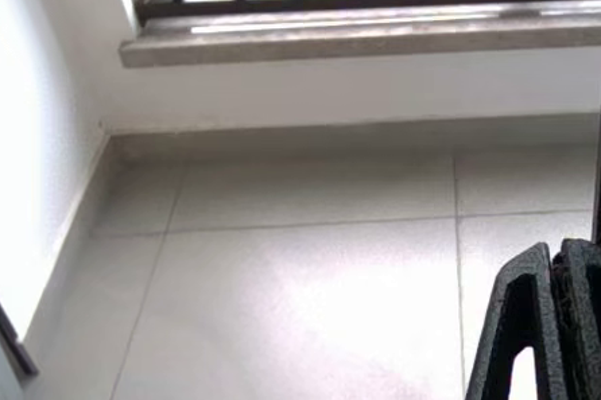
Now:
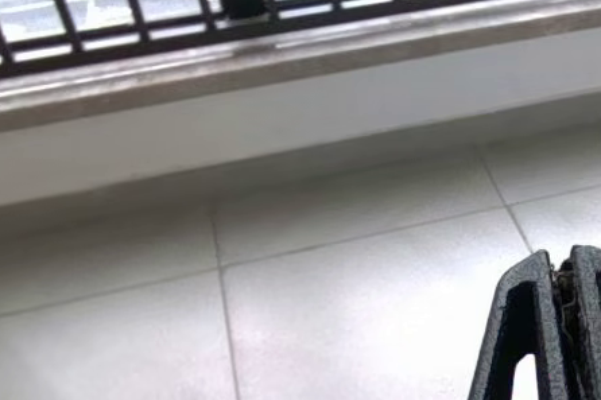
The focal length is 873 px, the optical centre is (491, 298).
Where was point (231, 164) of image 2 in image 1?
[481, 120]
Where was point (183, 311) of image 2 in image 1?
[420, 252]
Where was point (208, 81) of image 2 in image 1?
[476, 37]
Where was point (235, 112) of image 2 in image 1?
[495, 70]
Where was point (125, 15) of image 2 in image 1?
out of view
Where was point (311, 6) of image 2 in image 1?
out of view
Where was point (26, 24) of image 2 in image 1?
out of view
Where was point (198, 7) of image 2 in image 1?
out of view
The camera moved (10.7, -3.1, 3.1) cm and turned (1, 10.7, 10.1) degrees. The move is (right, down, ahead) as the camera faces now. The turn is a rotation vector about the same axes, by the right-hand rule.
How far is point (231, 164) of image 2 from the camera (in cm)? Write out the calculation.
In image 1: (481, 120)
Lens distortion: small
With the camera's turn undone = (481, 120) rotated by (-1, -10.7, -10.1) degrees = (286, 151)
Shift in x = 286 - 231 = 55 px
Pixels from centre = 286 - 491 = -205 px
Depth = (focal length * move right - pixels from centre * move ahead) / shift = (873 * 10.7 - (-205) * 3.1) / 55 = (9341.1 - (-635.5)) / 55 = 9976.6 / 55 = 181.4 cm
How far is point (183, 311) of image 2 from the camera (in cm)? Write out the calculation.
In image 1: (420, 252)
Lens distortion: small
With the camera's turn undone = (420, 252) rotated by (-1, -10.7, -10.1) degrees = (246, 294)
Shift in x = 246 - 183 = 63 px
Pixels from centre = 246 - 491 = -245 px
Depth = (focal length * move right - pixels from centre * move ahead) / shift = (873 * 10.7 - (-245) * 3.1) / 63 = (9341.1 - (-759.5)) / 63 = 10100.6 / 63 = 160.3 cm
